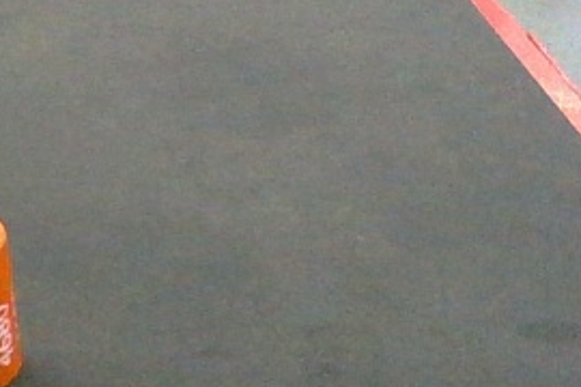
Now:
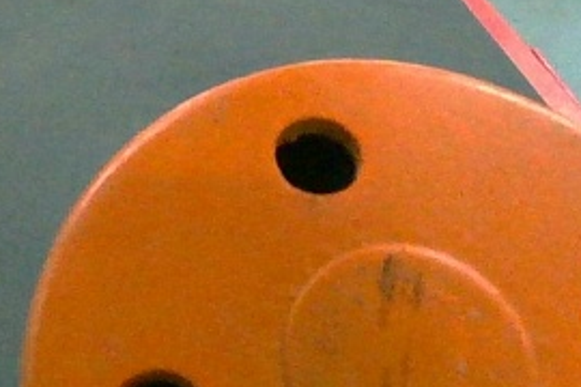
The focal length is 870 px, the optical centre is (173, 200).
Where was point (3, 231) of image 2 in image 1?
[2, 209]
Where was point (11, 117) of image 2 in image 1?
[10, 99]
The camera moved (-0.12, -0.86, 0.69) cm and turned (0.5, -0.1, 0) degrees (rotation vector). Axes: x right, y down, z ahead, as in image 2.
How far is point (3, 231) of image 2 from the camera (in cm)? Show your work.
In image 1: (2, 209)
Lens distortion: small
With the camera's turn undone = (2, 209) rotated by (-0.5, 0.1, 0) degrees = (4, 217)
Parallax in y = 217 - 231 = -14 px
Pixels from centre = 217 - 200 = 17 px
Depth = (focal length * move down - pixels from centre * move ahead) / parallax = (870 * (-0.86) - 17 * 0.69) / (-14) = (-748.2 - 11.73) / (-14) = -759.93 / (-14) = 54.3 cm
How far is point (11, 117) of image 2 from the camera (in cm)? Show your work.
In image 1: (10, 99)
Lens distortion: small
With the camera's turn undone = (10, 99) rotated by (-0.5, 0.1, 0) degrees = (12, 107)
Parallax in y = 107 - 117 = -10 px
Pixels from centre = 107 - 200 = -93 px
Depth = (focal length * move down - pixels from centre * move ahead) / parallax = (870 * (-0.86) - (-93) * 0.69) / (-10) = (-748.2 - (-64.17)) / (-10) = -684.03 / (-10) = 68.4 cm
